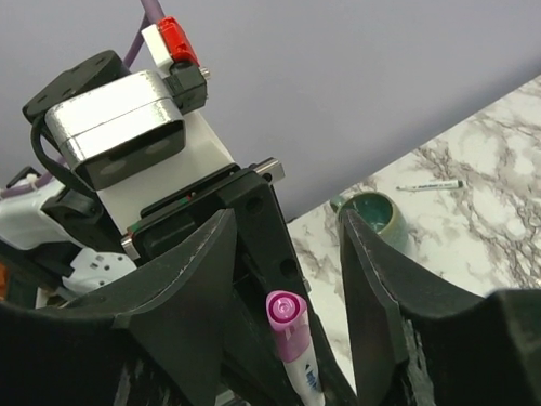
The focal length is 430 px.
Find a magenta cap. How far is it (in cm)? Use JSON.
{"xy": [287, 309], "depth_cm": 12.6}
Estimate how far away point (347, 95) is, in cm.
73.3
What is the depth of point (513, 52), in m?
0.822
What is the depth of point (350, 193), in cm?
79.7
